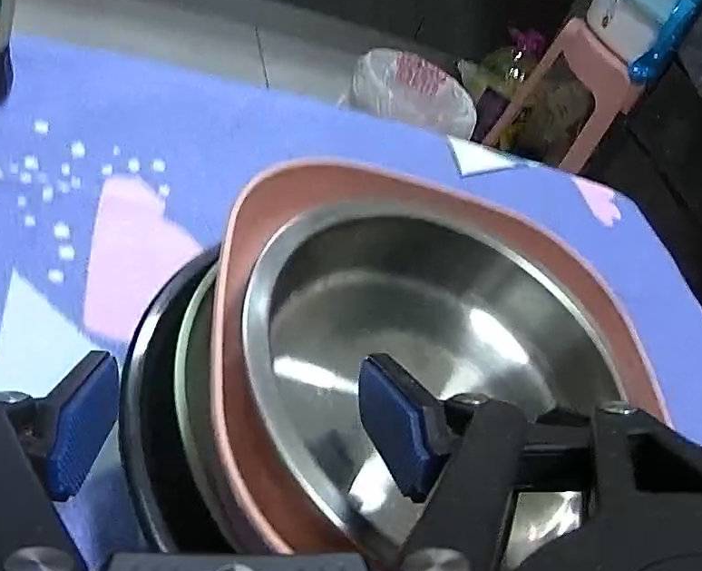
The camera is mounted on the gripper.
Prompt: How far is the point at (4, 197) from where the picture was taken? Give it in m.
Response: Close to 0.239 meters.

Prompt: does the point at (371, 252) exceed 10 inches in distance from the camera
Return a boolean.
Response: false

